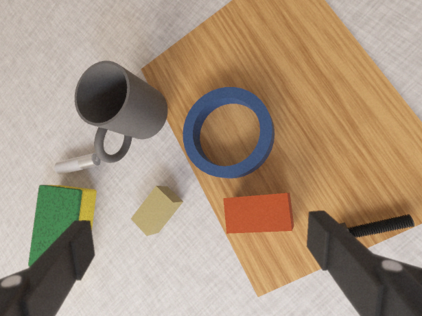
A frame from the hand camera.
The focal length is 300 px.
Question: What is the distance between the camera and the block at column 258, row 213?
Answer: 29.0 centimetres, roughly.

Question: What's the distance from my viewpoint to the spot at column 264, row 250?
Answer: It's roughly 32.3 centimetres from the lens.

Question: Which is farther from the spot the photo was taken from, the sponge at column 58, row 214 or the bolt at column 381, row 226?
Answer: The farther one is the sponge.

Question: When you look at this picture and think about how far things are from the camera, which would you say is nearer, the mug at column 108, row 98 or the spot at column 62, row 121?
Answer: It's the mug at column 108, row 98.

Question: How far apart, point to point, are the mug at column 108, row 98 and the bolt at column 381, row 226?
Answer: I'd say 32.6 centimetres.

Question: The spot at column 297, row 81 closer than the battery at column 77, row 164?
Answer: yes

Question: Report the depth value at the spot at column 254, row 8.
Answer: Somewhere near 35.5 centimetres.

